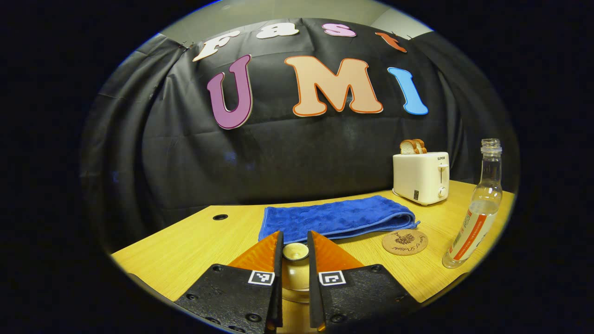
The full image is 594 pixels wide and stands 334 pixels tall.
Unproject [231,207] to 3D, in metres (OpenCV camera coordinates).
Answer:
(-0.257, 0.167, 0.529)

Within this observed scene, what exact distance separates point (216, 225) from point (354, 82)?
2.360ft

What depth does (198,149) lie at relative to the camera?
1.679 ft

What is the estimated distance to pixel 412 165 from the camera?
0.333 metres

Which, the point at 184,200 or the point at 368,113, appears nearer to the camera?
the point at 368,113

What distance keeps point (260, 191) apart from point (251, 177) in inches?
2.63

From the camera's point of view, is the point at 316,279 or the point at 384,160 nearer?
the point at 316,279

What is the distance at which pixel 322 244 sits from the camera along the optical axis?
121 millimetres

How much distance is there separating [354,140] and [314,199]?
0.283m

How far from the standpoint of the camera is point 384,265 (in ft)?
0.465

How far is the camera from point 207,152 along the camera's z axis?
0.515 m

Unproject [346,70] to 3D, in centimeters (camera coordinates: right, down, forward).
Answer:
(19.9, -44.3, 43.6)

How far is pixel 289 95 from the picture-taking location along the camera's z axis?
1.514 ft

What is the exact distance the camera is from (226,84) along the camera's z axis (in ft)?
1.452

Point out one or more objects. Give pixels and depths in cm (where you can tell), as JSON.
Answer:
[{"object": "coaster", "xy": [405, 242], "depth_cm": 17.4}, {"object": "toaster", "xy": [421, 177], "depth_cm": 28.9}, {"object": "blue towel", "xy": [336, 218], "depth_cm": 28.6}, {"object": "lid knob", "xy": [295, 251]}]

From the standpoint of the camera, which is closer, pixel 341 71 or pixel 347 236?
pixel 347 236

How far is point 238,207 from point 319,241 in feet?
1.560

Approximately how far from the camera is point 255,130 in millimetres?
489
